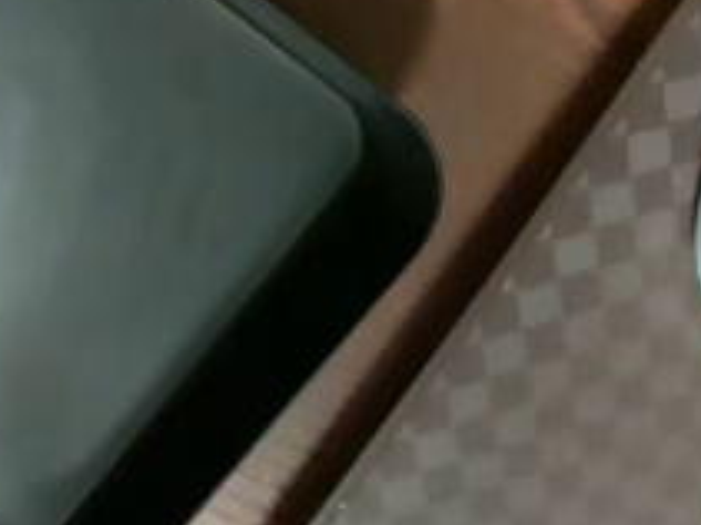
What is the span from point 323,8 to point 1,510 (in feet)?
0.538

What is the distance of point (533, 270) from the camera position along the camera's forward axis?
0.309m

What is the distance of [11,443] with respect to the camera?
0.973 ft

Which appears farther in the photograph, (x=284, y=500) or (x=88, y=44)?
(x=284, y=500)

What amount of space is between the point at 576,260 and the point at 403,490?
0.086 metres

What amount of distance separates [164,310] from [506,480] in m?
0.119

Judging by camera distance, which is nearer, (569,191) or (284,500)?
(569,191)

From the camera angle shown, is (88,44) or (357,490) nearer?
(88,44)

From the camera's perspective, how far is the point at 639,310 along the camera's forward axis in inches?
12.67

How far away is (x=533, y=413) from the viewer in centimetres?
32.8

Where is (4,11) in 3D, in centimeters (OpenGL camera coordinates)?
(-8.2, 6.0, -25.2)

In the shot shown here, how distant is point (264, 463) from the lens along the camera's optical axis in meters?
0.317

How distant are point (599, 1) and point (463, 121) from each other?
0.158ft

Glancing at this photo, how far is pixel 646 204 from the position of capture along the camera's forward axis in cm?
30.8

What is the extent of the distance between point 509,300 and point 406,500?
69 mm

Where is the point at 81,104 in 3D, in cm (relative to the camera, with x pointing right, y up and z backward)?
(-6.7, 3.9, -26.5)

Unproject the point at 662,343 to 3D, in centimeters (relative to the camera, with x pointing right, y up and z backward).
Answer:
(9.4, -2.4, -32.8)

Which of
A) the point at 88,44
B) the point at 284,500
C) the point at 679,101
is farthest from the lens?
the point at 284,500

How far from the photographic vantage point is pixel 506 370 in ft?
1.050

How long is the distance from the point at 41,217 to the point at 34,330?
32 millimetres

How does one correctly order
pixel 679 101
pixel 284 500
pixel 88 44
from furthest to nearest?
pixel 284 500 → pixel 679 101 → pixel 88 44

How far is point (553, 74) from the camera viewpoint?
0.950 ft

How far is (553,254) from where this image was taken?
1.011 feet
